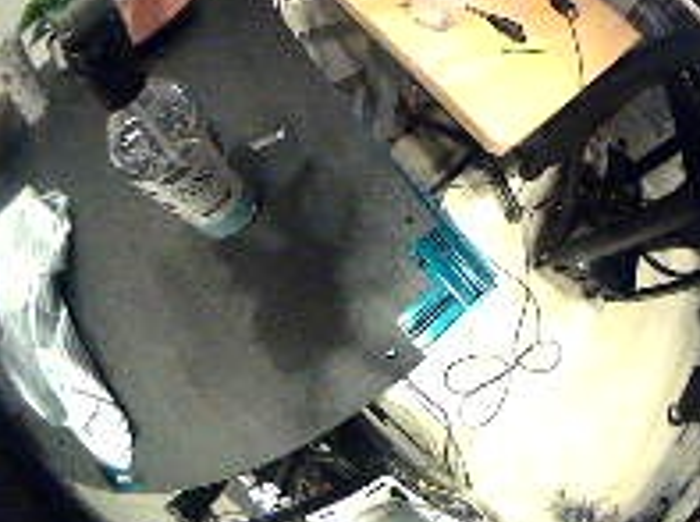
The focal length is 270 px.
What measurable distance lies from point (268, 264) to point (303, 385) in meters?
0.11

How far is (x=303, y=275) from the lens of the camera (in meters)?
0.26

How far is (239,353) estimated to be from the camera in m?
0.25

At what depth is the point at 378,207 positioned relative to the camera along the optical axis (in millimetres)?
269

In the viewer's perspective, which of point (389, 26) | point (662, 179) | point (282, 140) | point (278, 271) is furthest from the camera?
point (662, 179)

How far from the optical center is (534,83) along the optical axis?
310mm

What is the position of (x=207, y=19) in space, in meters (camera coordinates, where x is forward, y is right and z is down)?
(0.335, -0.297, -0.386)

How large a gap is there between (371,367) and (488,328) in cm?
94.8

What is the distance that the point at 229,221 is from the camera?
24.0 centimetres

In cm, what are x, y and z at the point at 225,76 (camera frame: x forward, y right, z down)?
(30.6, -19.1, -23.1)

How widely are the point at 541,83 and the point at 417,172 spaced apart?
2.611 ft

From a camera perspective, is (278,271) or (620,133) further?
(620,133)

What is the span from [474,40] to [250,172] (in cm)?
44.2

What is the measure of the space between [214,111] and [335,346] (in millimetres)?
299

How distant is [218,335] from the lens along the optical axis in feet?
0.82

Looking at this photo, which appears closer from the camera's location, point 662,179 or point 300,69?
point 300,69

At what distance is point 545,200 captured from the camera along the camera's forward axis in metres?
1.05

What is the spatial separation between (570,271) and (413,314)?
1.00 m

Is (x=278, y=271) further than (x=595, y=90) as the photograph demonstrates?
No

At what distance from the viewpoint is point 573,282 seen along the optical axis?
3.358 feet

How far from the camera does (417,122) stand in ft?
3.64

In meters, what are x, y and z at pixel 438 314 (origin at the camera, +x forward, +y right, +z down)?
(0.267, 0.085, 0.057)

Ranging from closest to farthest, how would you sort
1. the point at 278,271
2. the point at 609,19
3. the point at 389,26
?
the point at 278,271
the point at 389,26
the point at 609,19
